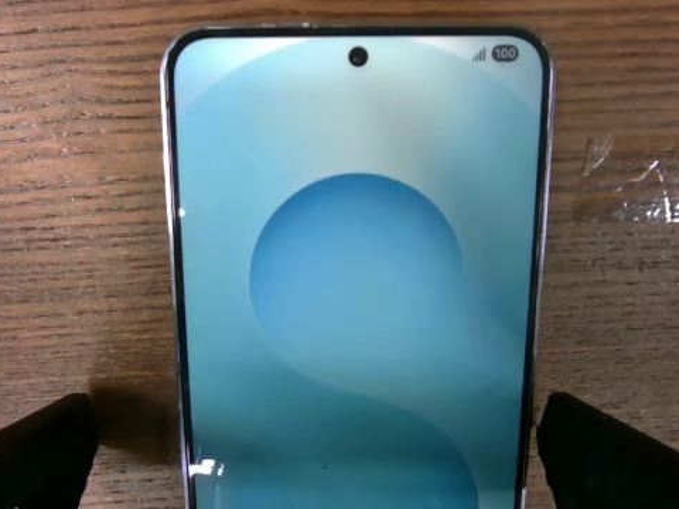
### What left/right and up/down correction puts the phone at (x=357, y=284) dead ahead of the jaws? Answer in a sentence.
The gripper is lined up with the phone at (x=357, y=284) once it moves 0.8 cm right and 2.7 cm up.

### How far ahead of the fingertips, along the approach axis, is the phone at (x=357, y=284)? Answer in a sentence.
Counting only the direction the gripper points, the phone at (x=357, y=284) is ahead of the jaw tips by 0.8 cm.

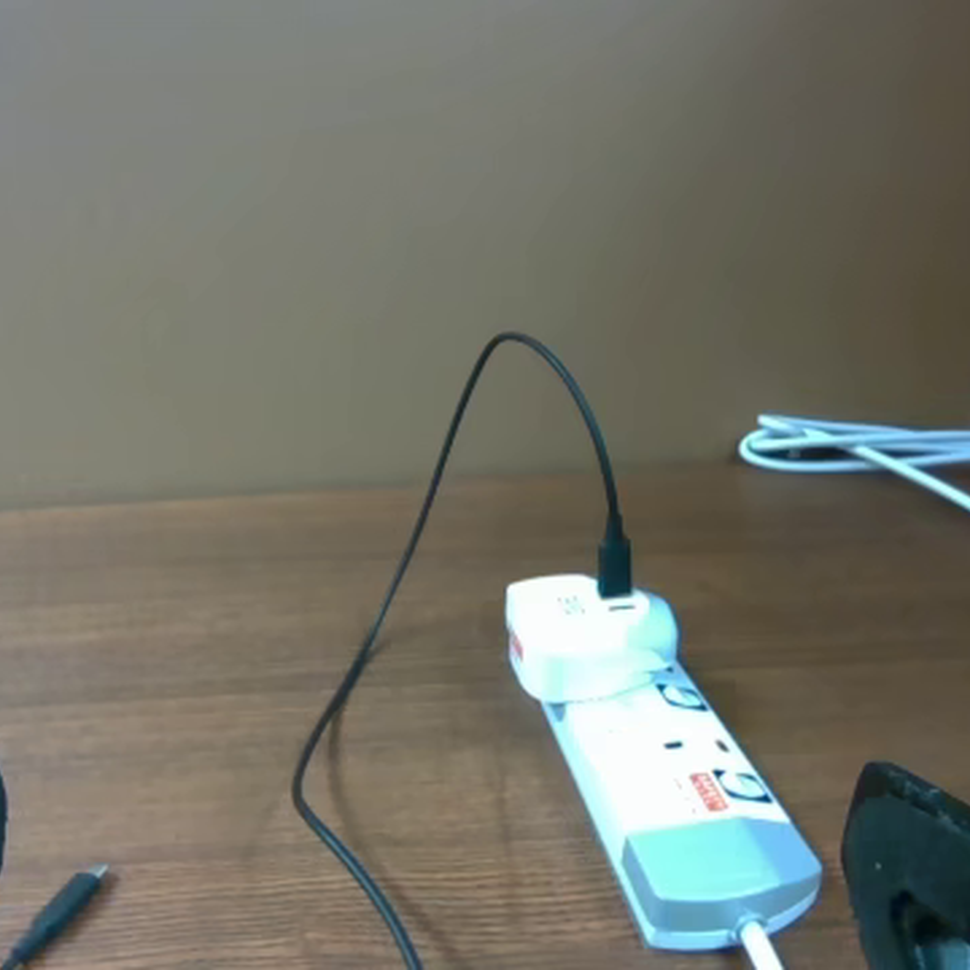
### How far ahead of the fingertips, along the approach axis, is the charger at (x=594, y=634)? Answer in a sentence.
Counting only the direction the gripper points, the charger at (x=594, y=634) is ahead of the jaw tips by 23.0 cm.

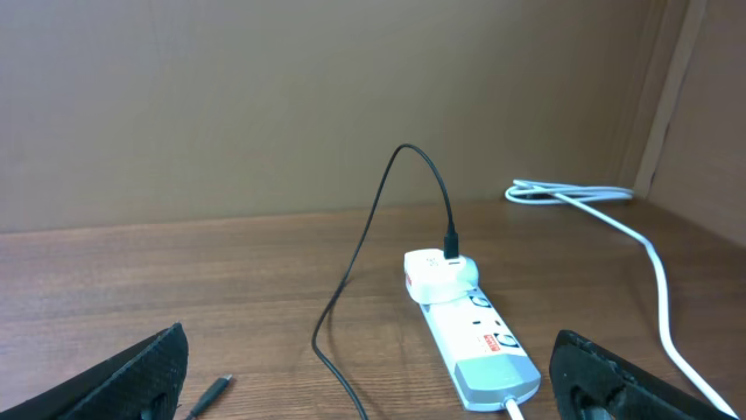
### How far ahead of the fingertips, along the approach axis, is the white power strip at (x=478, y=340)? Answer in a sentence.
Counting only the direction the gripper points, the white power strip at (x=478, y=340) is ahead of the jaw tips by 17.5 cm.

